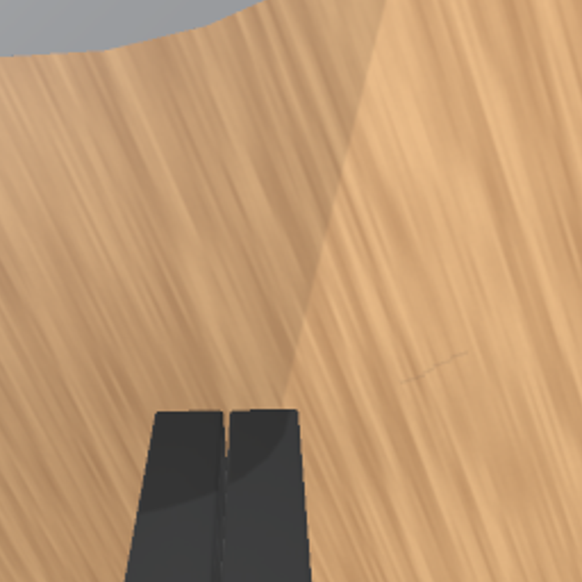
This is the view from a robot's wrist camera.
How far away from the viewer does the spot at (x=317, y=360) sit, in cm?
13.7 centimeters.
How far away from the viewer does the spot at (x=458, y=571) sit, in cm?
14.9 centimeters.
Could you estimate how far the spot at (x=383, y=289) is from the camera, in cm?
13.3 centimeters.
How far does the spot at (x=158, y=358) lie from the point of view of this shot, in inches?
5.4 inches.
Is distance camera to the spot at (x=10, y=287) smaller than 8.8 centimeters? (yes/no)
No.
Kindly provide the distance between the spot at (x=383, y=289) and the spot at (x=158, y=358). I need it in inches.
1.0 inches.
